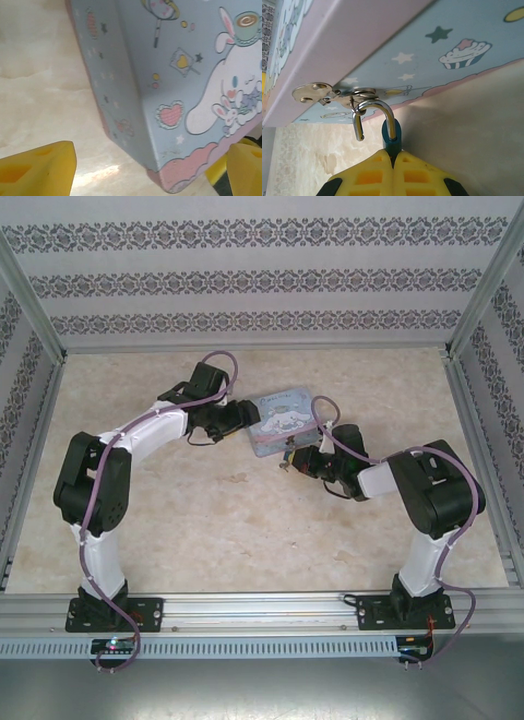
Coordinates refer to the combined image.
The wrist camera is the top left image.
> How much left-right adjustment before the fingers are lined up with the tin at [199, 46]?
Right by 2.6 cm
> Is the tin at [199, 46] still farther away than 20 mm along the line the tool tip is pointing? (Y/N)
Y
